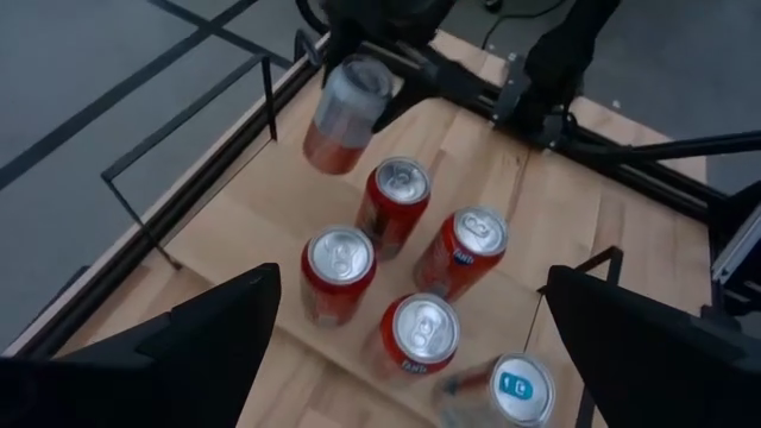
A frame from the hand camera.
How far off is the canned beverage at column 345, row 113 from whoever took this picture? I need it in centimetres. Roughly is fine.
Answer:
36
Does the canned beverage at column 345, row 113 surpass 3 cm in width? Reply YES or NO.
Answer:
YES
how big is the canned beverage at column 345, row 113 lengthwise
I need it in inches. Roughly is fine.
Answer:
5
